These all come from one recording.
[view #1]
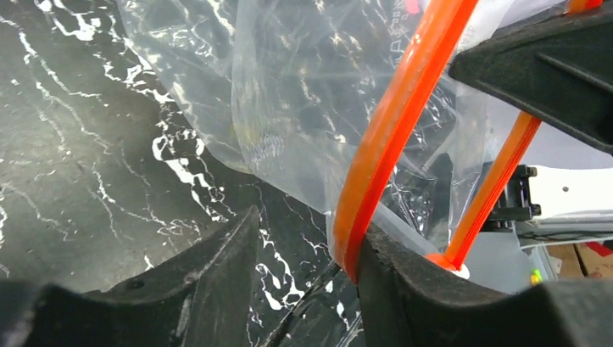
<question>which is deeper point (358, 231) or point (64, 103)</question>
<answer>Point (64, 103)</answer>
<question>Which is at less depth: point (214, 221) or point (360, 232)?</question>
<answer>Point (360, 232)</answer>
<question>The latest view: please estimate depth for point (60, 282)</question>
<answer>25.8 cm</answer>
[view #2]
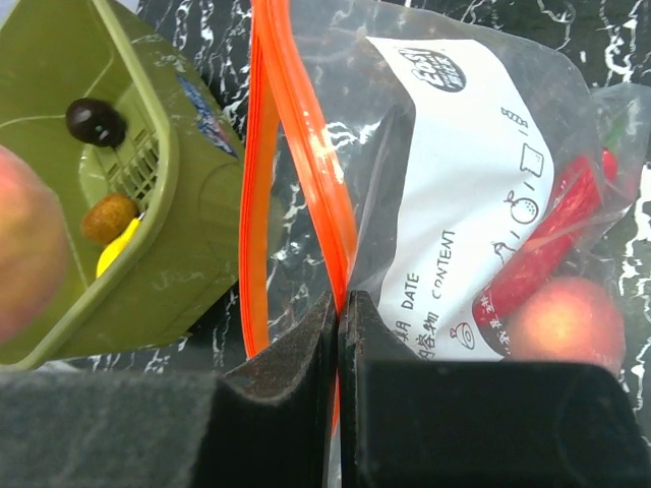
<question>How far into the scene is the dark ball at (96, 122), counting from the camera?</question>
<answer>58.1 cm</answer>
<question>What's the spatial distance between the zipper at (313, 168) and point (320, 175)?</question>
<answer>0.3 cm</answer>
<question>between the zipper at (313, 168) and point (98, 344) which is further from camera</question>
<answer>Point (98, 344)</answer>
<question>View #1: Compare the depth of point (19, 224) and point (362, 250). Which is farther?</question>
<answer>Point (19, 224)</answer>
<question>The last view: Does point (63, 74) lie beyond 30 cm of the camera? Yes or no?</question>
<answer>Yes</answer>
